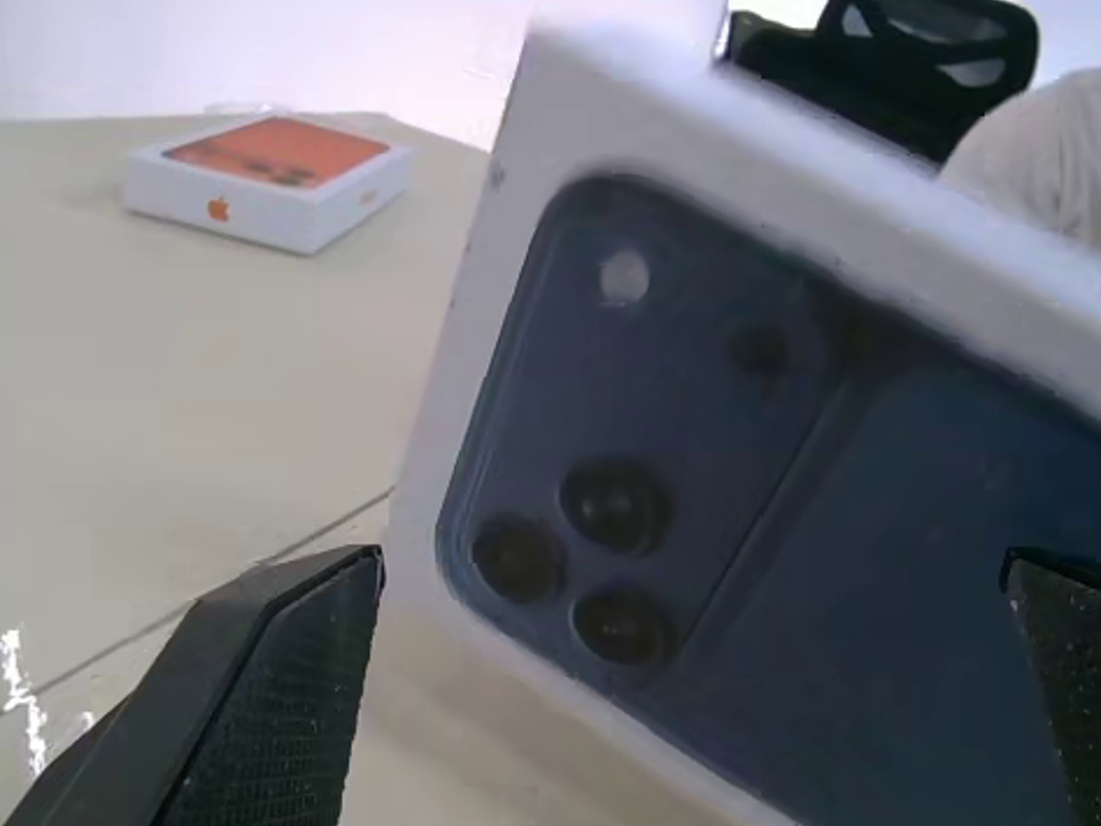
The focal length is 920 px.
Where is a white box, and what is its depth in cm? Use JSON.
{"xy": [289, 184], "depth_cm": 47.1}
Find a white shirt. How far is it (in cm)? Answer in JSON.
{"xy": [1074, 157], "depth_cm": 95.0}
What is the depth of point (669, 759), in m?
0.16
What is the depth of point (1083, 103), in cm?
95.4
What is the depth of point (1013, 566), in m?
0.10
